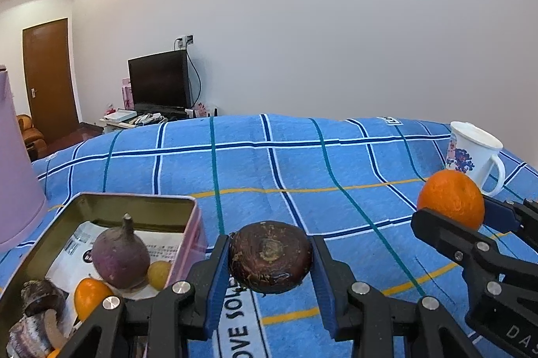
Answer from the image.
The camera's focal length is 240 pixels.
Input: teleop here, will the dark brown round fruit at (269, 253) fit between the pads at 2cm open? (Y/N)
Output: N
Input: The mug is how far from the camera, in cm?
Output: Depth: 24.6cm.
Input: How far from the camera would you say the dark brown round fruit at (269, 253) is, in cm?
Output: 10.1cm or so.
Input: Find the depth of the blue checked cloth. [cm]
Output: Approximately 31.8cm.
